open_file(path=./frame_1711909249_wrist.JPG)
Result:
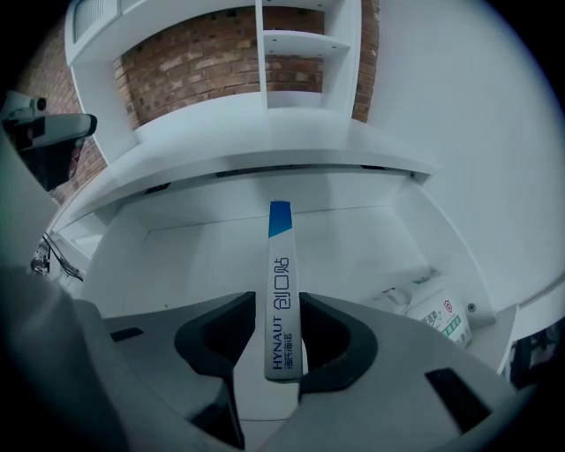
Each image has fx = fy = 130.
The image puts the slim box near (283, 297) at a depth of 3 in.
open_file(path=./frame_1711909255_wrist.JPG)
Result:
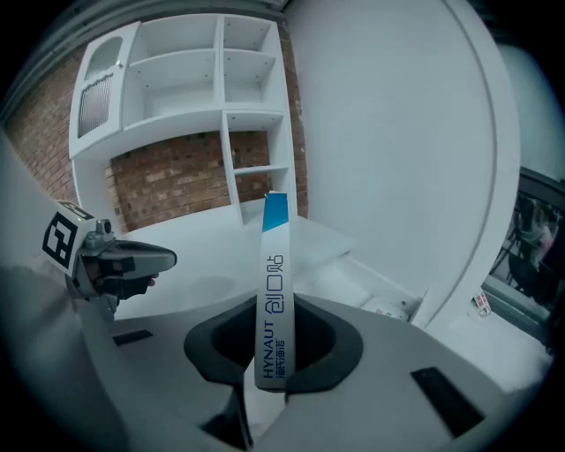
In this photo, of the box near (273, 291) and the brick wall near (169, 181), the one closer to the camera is the box.
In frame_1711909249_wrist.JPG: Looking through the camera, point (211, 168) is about 5 in away.
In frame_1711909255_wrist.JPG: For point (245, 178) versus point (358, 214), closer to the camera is point (358, 214).
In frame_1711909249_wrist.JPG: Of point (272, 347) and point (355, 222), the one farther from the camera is point (355, 222).
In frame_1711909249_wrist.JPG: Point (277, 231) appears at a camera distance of 4 in.
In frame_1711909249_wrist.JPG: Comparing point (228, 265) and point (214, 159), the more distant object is point (228, 265).
